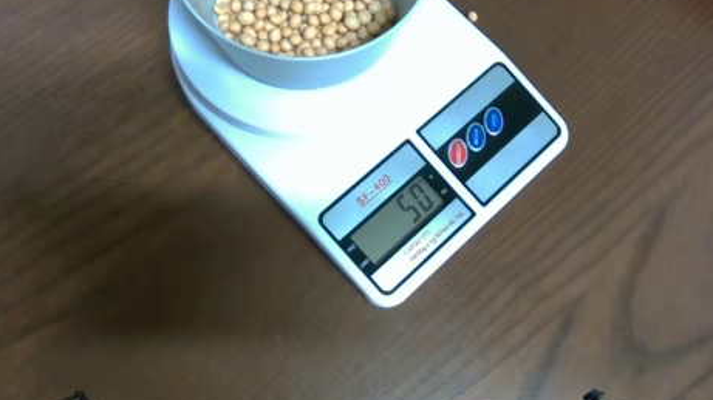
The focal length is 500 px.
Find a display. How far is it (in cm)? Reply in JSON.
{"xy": [415, 203], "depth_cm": 26.9}
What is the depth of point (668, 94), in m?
0.311
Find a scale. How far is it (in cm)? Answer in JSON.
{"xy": [392, 155], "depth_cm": 26.9}
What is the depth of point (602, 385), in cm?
27.0
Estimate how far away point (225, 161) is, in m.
0.288
